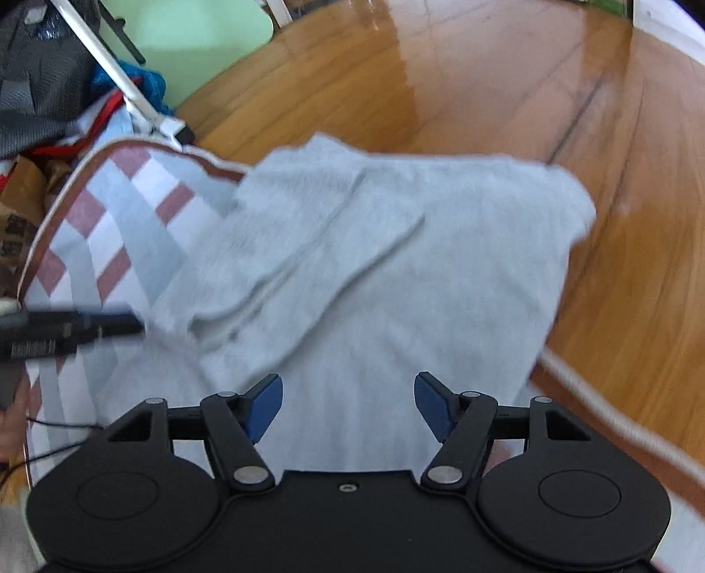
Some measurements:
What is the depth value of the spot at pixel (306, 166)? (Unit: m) around 0.276 metres
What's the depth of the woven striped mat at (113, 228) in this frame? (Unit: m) around 0.408 metres
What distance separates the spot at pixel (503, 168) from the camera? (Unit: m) around 0.230 metres
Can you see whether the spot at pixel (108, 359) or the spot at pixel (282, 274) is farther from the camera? the spot at pixel (108, 359)
